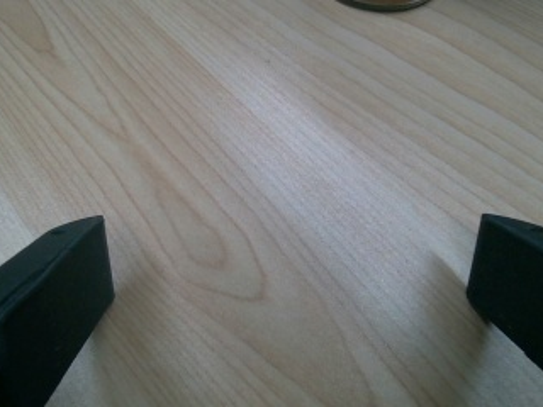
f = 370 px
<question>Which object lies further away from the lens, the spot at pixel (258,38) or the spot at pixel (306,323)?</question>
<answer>spot at pixel (258,38)</answer>
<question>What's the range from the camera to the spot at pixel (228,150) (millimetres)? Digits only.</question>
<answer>119</answer>
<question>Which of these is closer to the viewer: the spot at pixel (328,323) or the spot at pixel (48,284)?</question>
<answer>spot at pixel (48,284)</answer>
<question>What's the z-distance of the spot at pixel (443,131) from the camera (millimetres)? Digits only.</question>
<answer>129</answer>
